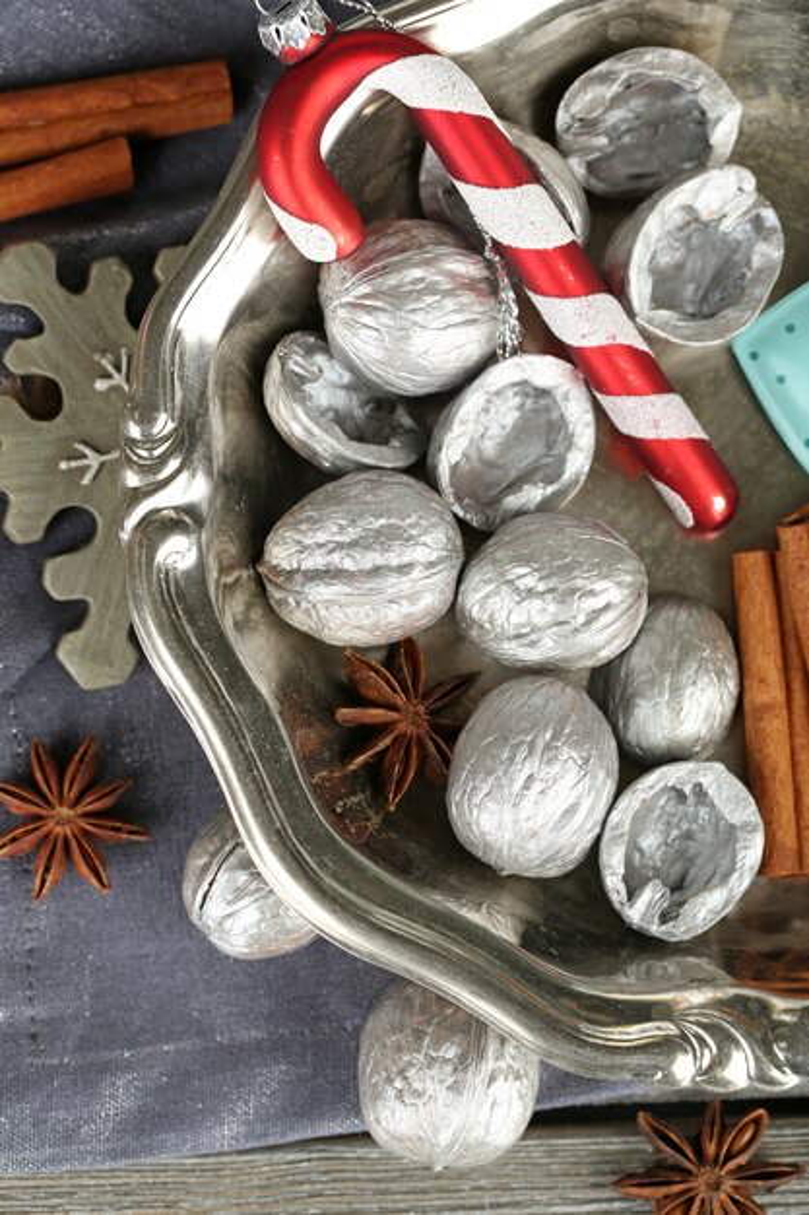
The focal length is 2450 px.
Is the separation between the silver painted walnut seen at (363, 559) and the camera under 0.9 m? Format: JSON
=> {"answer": true}
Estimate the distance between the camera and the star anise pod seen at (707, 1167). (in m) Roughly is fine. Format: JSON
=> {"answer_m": 0.53}
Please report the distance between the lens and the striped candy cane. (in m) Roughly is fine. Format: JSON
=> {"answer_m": 0.47}
